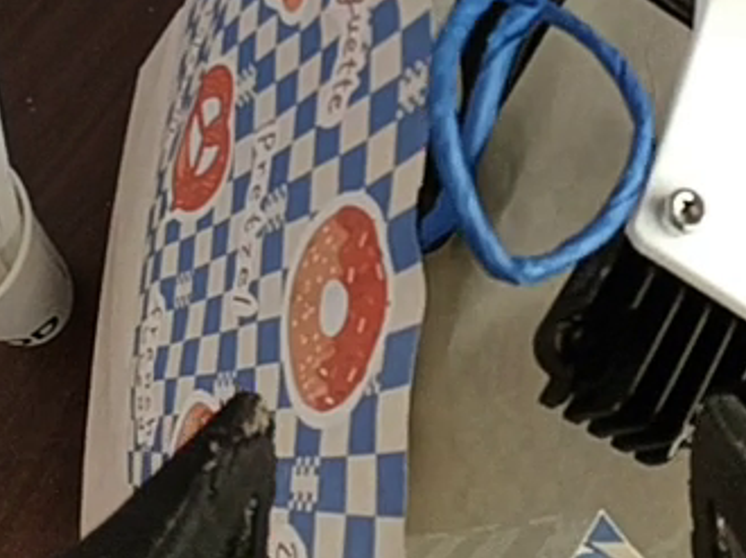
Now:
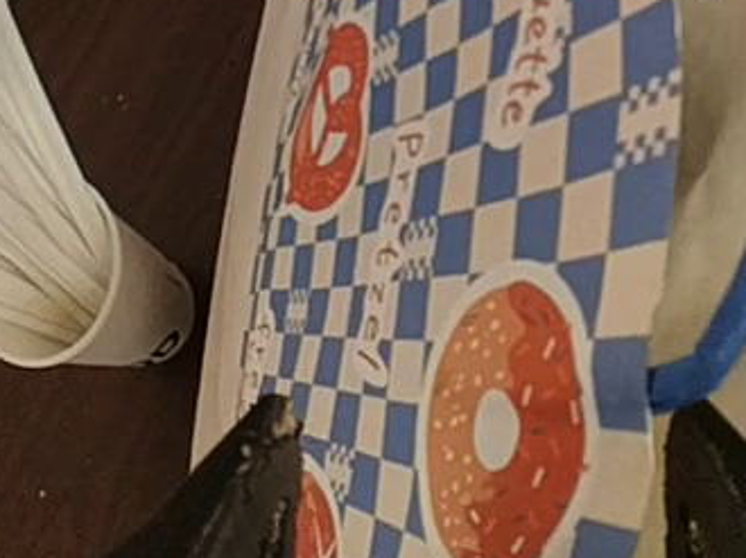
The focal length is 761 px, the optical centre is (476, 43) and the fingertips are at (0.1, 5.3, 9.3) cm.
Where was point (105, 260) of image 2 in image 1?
[10, 236]
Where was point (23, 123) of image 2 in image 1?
out of view
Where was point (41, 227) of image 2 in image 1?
out of view
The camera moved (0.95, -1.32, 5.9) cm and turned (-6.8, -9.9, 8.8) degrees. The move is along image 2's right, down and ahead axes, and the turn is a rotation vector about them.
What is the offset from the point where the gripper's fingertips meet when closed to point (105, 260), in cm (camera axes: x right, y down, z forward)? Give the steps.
Match in image 1: (10, 236)
Lens distortion: too large to triangulate
Estimated depth ≈ 30.1 cm
Right of the camera ≈ -16.5 cm
Down from the camera ≈ 9.6 cm
Offset = (right, down, depth) - fingertips = (-16.5, 9.6, 30.1) - (0.1, 5.3, 9.3) = (-16.6, 4.3, 20.8) cm
Would the fingertips close on that exact spot? no
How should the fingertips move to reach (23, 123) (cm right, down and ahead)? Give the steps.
Match in image 1: out of view, so can't triangulate
Estimated depth ≈ 25.8 cm
Right of the camera ≈ -17.5 cm
Down from the camera ≈ 3.1 cm
Offset = (right, down, depth) - fingertips = (-17.5, 3.1, 25.8) - (0.1, 5.3, 9.3) = (-17.6, -2.2, 16.5) cm
Would the fingertips close on that exact spot? no
